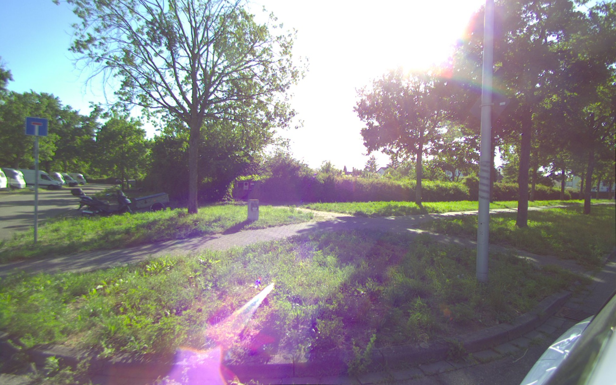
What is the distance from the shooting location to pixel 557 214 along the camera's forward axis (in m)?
16.5

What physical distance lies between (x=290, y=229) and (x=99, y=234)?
16.8ft

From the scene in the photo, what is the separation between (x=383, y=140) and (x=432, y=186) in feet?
53.9

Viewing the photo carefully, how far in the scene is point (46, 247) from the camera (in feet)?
23.1

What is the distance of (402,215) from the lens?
14105 millimetres

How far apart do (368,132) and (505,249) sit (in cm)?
1275

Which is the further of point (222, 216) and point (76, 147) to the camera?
point (76, 147)

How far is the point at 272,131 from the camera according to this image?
47.4ft

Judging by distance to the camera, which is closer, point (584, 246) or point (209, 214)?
point (584, 246)

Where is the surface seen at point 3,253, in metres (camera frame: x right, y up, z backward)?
(-6.20, -1.29, -6.58)

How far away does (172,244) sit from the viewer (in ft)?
24.7

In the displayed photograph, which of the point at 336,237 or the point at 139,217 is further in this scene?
the point at 139,217

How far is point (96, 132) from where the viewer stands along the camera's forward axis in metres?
26.2

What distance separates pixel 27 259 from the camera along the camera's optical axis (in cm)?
633

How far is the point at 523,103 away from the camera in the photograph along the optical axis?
37.4ft

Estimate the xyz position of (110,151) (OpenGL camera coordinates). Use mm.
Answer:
(-16048, 2969, -26404)

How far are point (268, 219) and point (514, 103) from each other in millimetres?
9346

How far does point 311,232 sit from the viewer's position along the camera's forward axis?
825 cm

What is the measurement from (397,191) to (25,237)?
2679 cm

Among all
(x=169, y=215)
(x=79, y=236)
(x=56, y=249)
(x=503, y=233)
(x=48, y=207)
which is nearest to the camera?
(x=56, y=249)

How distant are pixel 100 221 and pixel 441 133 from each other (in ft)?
65.0

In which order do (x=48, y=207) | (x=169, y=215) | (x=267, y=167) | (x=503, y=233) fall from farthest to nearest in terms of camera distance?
(x=267, y=167) > (x=48, y=207) > (x=169, y=215) > (x=503, y=233)

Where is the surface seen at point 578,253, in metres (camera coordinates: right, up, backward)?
(6.40, -1.46, -7.43)
